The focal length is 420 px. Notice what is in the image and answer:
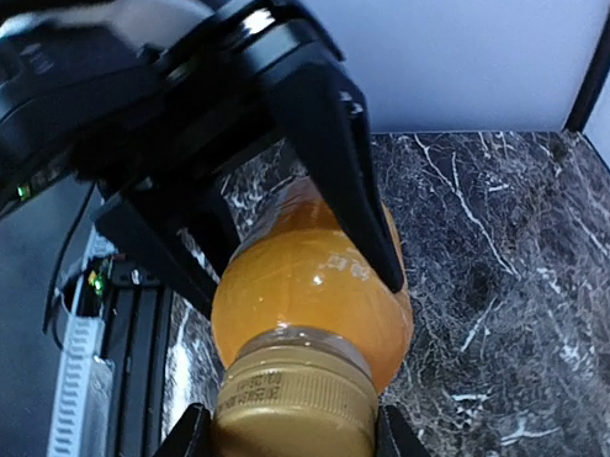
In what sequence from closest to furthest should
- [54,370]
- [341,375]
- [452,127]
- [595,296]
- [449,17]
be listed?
[341,375]
[54,370]
[595,296]
[449,17]
[452,127]

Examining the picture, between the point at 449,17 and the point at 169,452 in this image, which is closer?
the point at 169,452

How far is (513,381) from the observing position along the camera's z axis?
0.404 meters

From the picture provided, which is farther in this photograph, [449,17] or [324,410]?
[449,17]

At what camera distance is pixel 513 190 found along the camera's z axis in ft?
1.900

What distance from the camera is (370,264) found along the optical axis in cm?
12.8

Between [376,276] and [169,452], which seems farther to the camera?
[376,276]

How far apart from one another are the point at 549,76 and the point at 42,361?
2.900 ft

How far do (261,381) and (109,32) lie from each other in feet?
0.274

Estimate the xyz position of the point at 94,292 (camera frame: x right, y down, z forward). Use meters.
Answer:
(-0.258, 0.081, 0.472)

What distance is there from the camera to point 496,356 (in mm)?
423

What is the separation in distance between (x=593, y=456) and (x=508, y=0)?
61.9cm

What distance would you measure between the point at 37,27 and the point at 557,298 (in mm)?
561

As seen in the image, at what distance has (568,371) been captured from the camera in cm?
40.4

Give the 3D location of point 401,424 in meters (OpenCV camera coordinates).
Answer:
(0.021, 0.043, 0.084)

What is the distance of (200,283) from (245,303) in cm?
3.8

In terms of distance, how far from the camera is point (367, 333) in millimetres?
115

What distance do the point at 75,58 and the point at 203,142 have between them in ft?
0.225

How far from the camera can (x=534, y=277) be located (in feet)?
1.590

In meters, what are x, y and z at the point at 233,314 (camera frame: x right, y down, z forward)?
(-0.020, 0.025, 0.118)

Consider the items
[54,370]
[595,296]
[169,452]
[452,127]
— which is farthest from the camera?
[452,127]

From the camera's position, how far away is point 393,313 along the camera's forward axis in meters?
0.127

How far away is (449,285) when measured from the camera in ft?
1.581
